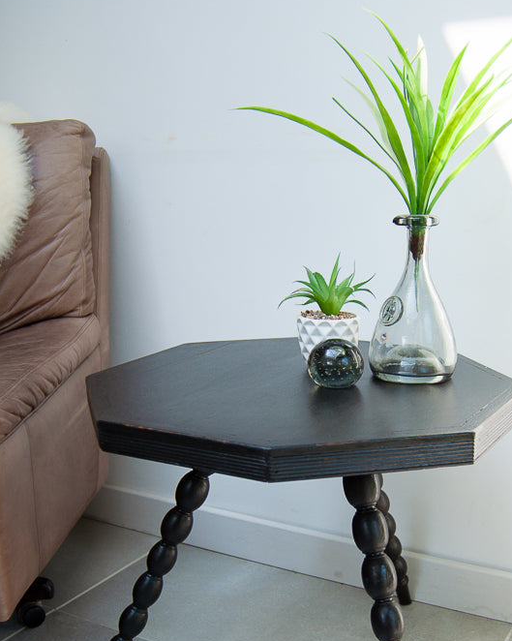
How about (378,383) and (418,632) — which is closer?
(378,383)

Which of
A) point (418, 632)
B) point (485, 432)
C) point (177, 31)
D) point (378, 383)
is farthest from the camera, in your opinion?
point (177, 31)

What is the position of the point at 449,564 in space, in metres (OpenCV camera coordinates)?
(0.39, 0.49, 1.53)

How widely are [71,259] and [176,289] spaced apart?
27cm

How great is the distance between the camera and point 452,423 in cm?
96

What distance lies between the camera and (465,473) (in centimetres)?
151

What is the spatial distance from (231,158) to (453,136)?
2.18 ft

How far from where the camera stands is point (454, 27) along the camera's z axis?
1.43m

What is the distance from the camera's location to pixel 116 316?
6.24ft

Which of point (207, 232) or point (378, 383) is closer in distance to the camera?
point (378, 383)

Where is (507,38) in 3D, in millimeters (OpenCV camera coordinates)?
(438, -489, 1381)

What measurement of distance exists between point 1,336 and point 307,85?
79 centimetres

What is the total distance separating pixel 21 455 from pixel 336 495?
67 cm

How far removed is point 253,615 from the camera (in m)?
1.53

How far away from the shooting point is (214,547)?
1.82 meters

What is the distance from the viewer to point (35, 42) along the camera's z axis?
1.96 m

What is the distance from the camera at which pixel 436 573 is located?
1.54 metres

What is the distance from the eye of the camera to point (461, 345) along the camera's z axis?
1.49m

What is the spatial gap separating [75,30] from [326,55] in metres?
0.65

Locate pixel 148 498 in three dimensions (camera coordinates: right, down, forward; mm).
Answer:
(-260, 431, 1906)

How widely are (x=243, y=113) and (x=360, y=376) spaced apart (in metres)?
0.77

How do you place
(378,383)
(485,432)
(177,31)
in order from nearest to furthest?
(485,432) < (378,383) < (177,31)

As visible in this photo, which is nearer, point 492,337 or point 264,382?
point 264,382
